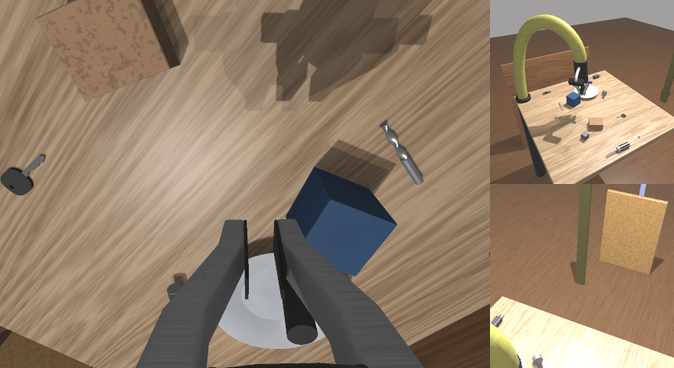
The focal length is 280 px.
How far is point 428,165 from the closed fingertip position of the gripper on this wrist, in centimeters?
19.9

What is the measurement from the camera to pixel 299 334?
270 mm

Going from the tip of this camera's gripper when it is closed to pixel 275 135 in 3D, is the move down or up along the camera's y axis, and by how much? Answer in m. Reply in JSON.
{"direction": "up", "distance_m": 0.068}

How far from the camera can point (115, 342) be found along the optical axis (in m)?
0.38

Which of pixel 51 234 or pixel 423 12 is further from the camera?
pixel 51 234

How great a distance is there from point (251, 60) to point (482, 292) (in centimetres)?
37.1

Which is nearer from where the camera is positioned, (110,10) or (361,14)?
(110,10)

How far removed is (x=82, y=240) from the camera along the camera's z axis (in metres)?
0.30

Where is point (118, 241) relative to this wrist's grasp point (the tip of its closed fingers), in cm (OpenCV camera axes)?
(-14.5, 3.5, 15.4)

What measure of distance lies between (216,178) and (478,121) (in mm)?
232

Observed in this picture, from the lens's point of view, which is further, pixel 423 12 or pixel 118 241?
pixel 118 241

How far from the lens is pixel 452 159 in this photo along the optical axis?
25.4 cm

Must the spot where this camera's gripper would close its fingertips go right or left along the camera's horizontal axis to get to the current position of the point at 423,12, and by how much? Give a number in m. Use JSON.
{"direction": "right", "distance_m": 0.121}

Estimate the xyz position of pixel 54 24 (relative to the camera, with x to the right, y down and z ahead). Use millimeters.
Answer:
(-122, -103, 179)

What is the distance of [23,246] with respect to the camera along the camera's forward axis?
1.007 ft

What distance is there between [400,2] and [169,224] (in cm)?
27.1

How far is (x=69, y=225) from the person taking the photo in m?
0.29

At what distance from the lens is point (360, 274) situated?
31.9 cm

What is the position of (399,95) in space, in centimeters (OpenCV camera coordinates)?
(12.6, -7.2, 22.8)

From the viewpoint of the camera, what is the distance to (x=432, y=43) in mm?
211

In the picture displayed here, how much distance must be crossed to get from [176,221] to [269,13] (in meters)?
0.20

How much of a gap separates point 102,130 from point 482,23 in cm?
31.0

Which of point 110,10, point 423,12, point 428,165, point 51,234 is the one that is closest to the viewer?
point 110,10

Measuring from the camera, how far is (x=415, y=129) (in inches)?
9.50

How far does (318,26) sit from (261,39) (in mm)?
44

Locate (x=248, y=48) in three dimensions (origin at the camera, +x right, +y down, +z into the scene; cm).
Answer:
(0.3, -10.4, 21.4)

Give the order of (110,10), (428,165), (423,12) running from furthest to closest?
(428,165), (423,12), (110,10)
